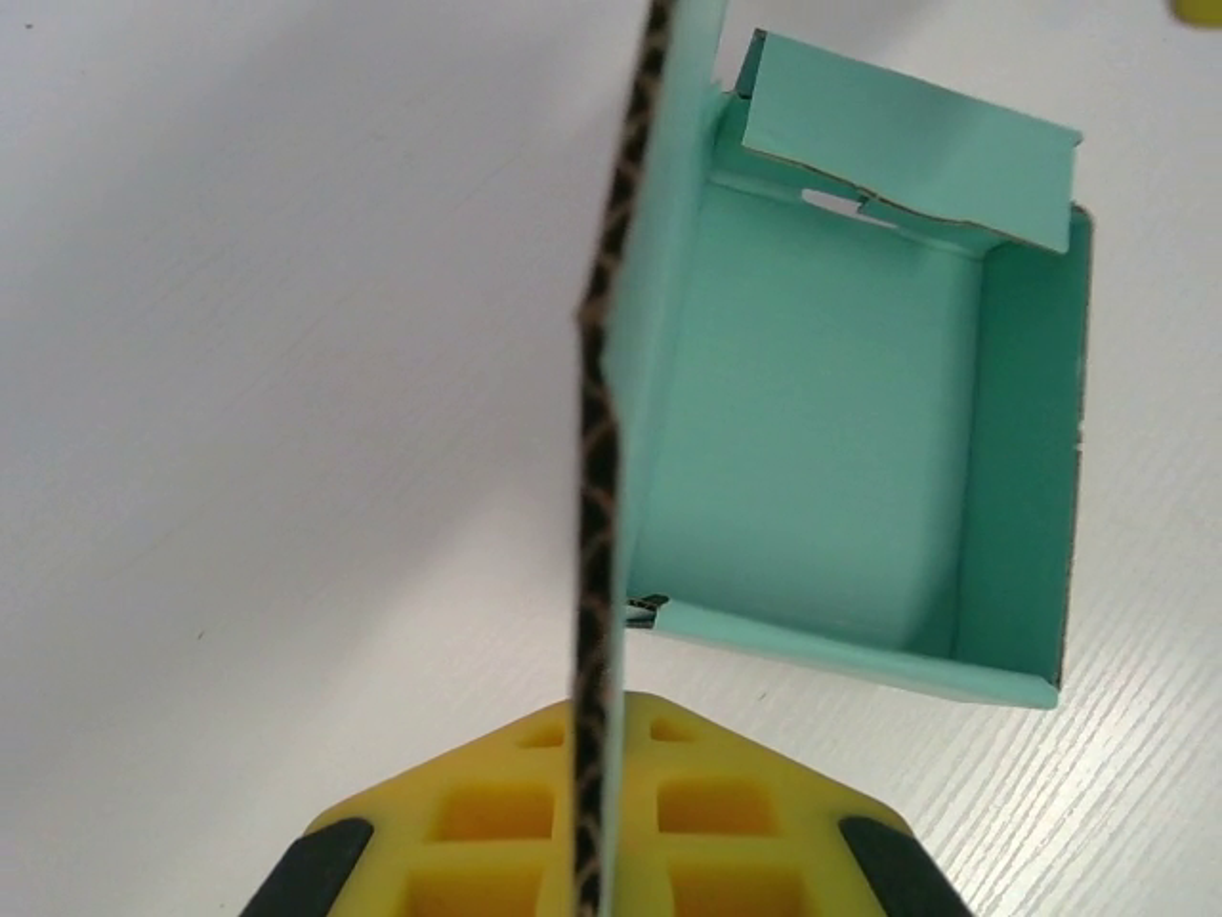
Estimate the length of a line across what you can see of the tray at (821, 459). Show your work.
Physical span ≈ 16.8 cm
Opposite edges: (822, 664), (875, 65)
Span in the image = sqrt((875 - 822)^2 + (664 - 65)^2) = 601 px
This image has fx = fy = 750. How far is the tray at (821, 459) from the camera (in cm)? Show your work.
Distance from the camera = focal length * physical span / span in the image = 750 * 16.8 / 601 = 21.0 cm
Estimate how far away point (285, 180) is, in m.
0.283
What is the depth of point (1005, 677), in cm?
18.9
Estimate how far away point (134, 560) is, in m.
0.243
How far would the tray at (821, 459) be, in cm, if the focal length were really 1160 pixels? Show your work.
Distance from the camera = focal length * physical span / span in the image = 1160 * 16.8 / 601 = 32.4 cm
